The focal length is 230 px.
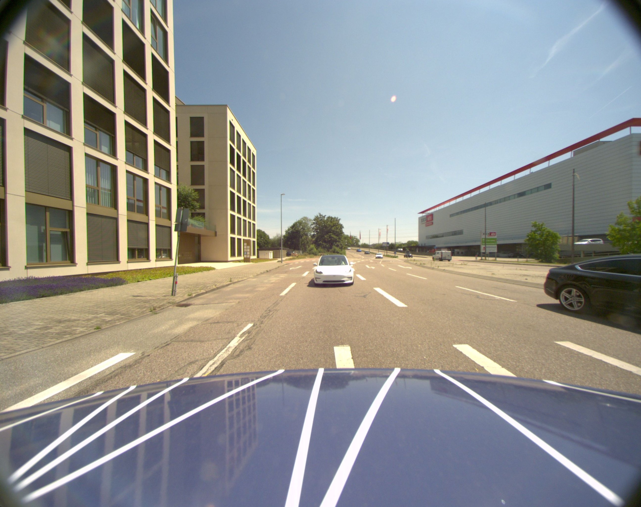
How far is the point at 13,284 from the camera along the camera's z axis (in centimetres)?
964

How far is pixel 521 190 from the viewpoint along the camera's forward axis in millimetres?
77356

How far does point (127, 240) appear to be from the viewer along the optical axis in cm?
1612

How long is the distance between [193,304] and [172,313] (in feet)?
3.77

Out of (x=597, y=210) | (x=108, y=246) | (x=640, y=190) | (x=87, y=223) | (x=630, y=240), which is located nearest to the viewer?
(x=87, y=223)

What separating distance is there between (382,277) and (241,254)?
30.0 metres

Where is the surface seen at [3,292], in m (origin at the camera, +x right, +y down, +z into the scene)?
(-11.74, 1.35, 8.31)

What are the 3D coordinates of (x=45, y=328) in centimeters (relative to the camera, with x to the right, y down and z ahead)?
(-680, 179, 554)

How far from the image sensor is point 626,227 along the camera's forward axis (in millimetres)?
24258

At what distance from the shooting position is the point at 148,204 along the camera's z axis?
17939mm

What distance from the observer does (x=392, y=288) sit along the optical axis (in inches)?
398

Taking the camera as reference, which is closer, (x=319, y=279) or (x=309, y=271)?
(x=319, y=279)

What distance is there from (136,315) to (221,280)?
7.78 meters

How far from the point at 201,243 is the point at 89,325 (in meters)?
29.9

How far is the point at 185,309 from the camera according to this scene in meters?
7.68

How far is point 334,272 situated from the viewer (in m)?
10.4

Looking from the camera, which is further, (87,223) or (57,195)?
(87,223)

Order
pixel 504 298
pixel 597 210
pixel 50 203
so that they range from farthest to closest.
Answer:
pixel 597 210, pixel 50 203, pixel 504 298

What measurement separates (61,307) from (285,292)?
7.36 m

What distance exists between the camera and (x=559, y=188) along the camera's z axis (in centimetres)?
6428

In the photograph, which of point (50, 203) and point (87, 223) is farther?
point (87, 223)

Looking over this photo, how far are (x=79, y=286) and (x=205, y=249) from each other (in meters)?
24.3

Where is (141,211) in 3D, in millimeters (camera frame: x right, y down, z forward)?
(-16692, -4093, 20830)
